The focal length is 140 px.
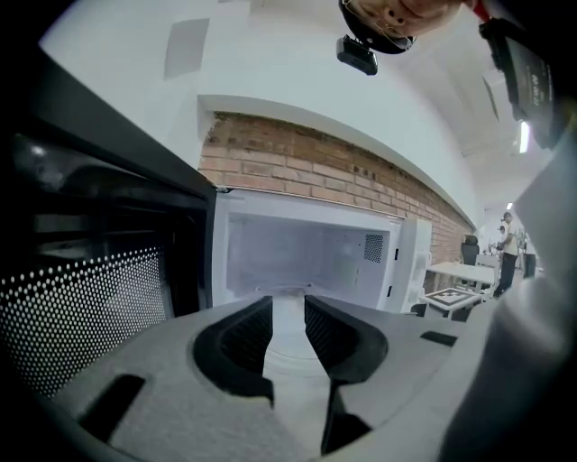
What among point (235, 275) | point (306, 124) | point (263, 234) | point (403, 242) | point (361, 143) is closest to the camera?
point (403, 242)

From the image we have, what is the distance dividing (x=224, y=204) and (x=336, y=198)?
0.562 m

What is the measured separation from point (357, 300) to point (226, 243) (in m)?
0.307

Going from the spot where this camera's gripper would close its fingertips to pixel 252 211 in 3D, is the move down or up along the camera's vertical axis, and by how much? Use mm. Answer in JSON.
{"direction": "up", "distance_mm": 76}

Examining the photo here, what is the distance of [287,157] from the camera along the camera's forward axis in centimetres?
54.7

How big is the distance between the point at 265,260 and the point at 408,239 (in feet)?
1.298

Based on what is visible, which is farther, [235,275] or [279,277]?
[279,277]

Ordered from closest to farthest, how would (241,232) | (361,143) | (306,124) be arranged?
1. (241,232)
2. (306,124)
3. (361,143)

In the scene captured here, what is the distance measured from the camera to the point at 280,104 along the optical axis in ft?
1.285

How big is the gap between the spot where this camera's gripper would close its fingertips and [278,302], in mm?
207

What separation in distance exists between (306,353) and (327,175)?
2.101ft

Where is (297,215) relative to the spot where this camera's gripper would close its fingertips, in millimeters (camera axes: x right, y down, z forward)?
(5, -73, 69)

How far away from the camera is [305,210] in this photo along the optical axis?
0.182 metres

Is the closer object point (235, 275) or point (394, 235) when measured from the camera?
point (394, 235)

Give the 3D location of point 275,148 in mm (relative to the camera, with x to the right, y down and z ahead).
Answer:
(-54, -350, 533)

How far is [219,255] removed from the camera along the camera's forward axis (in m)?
0.159

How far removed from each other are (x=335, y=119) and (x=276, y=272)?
24.93 inches

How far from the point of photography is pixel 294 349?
18.5 centimetres

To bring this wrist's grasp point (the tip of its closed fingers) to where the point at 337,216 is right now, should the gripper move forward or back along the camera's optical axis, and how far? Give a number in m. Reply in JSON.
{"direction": "forward", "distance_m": 0.084}

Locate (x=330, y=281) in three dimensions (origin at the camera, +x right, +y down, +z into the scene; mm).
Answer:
(135, 166, 405)

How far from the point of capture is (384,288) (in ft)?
0.746

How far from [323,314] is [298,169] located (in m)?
0.578

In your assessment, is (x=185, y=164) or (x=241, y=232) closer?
(x=185, y=164)

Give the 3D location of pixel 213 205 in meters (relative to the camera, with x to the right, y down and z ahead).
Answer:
(-0.079, -0.026, 0.132)

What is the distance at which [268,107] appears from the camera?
0.411 m

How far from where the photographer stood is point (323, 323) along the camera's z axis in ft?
0.266

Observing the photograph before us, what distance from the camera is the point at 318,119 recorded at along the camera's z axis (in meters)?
0.455
